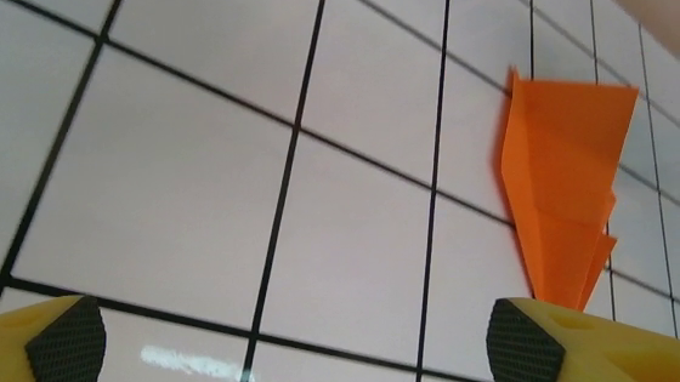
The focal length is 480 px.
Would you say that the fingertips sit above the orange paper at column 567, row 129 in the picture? no
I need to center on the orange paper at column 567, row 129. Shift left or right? right
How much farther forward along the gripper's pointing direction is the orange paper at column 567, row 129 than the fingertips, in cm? 24.2 cm
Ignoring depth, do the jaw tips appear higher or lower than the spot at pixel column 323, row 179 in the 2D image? lower
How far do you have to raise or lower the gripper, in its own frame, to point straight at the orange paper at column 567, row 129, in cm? down by 6.9 cm
